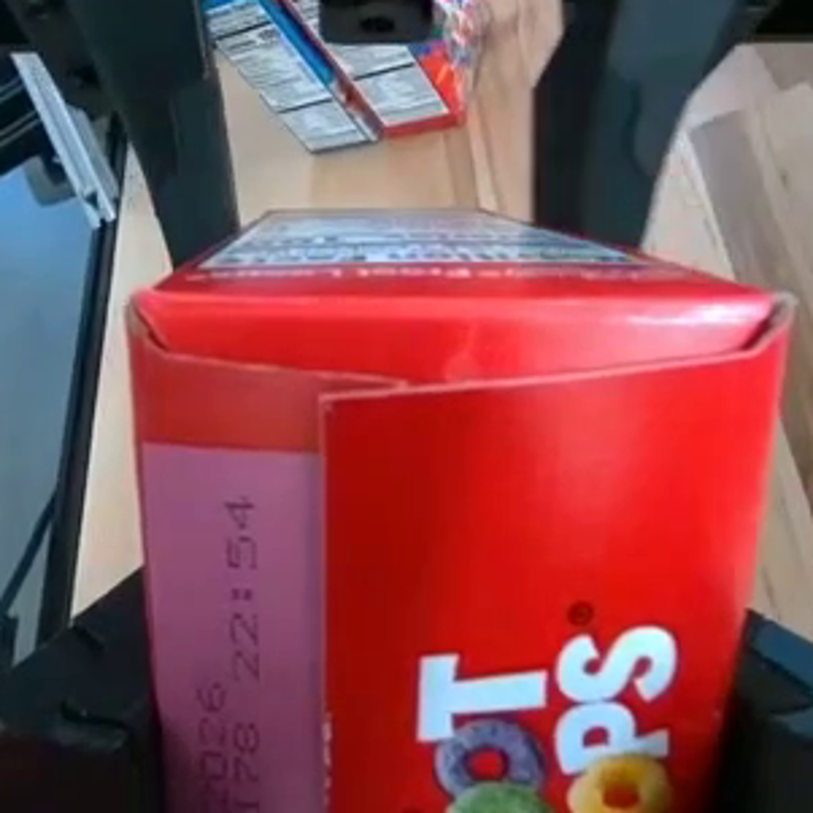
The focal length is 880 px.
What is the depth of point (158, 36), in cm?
11.7
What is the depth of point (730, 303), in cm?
5.5
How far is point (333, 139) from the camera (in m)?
0.445
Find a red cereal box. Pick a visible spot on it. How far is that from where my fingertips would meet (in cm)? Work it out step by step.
Where the fingertips would meet: at (405, 551), depth ~ 10.9 cm
Red cereal box: at (455, 392), depth ~ 5.1 cm
Ahead = object depth - fingertip depth = 5.1 - 10.9 = -5.8 cm
Right of the fingertips ~ -0.3 cm
Down from the fingertips ~ -1.9 cm
Distance = sqrt(ahead**2 + right**2 + down**2) = sqrt((-5.8)**2 + (-0.3)**2 + (-1.9)**2) = 6.1 cm
